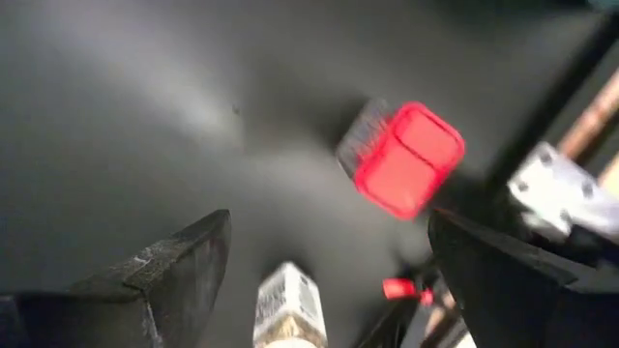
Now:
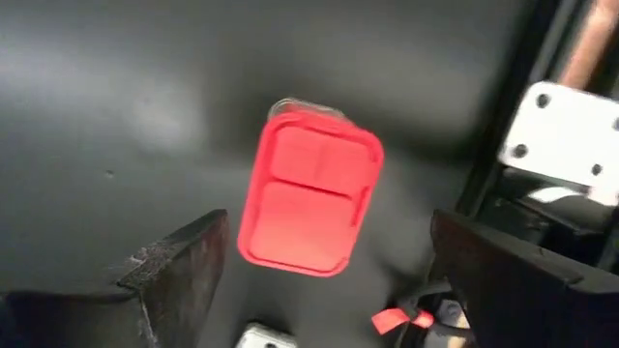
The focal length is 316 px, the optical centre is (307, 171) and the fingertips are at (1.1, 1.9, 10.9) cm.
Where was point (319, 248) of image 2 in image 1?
[410, 195]
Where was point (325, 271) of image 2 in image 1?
[402, 212]
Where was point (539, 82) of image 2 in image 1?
[547, 144]
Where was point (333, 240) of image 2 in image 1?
[418, 192]
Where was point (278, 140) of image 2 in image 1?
[411, 120]
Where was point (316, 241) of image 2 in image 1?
[407, 188]
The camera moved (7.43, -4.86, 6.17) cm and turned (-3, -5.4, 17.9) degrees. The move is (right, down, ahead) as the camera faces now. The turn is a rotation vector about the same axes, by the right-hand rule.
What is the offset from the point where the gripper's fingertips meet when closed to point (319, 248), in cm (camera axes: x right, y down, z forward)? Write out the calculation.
Same point in image 1: (410, 195)
Lens distortion: small
Corrected for the turn = (410, 195) rotated by (3, 5.4, -17.9) degrees = (444, 141)
Disparity in x = 444 − 319 = 125 px
Pixels from centre = 444 − 307 = 137 px
Depth = (focal length × move right − pixels from centre × move ahead) ÷ disparity = (316 × 7.43 − 137 × 6.17) ÷ 125 = (2347.88 − 845.29) ÷ 125 = 1502.59 ÷ 125 = 12.0 cm
Right of the camera = (x − centre x) × depth ÷ focal length = (319 − 307) × 12.0 ÷ 316 = 0.5 cm
Down from the camera = (y − centre y) × depth ÷ focal length = (248 − 171) × 12.0 ÷ 316 = 2.9 cm
Offset = (right, down, depth) − fingertips = (0.5, 2.9, 12.0) − (1.1, 1.9, 10.9) = (-0.6, 1.0, 1.1) cm
Between the fingers? maybe
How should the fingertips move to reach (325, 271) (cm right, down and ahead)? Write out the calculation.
Same point in image 1: (402, 212)
Lens distortion: small
Corrected for the turn = (402, 212) rotated by (3, 5.4, -17.9) degrees = (441, 160)
Disparity in x = 441 − 325 = 116 px
Pixels from centre = 441 − 307 = 134 px
Depth = (focal length × move right − pixels from centre × move ahead) ÷ disparity = (316 × 7.43 − 134 × 6.17) ÷ 116 = (2347.88 − 826.78) ÷ 116 = 1521.1 ÷ 116 = 13.1 cm
Right of the camera = (x − centre x) × depth ÷ focal length = (325 − 307) × 13.1 ÷ 316 = 0.7 cm
Down from the camera = (y − centre y) × depth ÷ focal length = (271 − 171) × 13.1 ÷ 316 = 4.1 cm
Offset = (right, down, depth) − fingertips = (0.7, 4.1, 13.1) − (1.1, 1.9, 10.9) = (-0.4, 2.2, 2.2) cm
Between the fingers? no
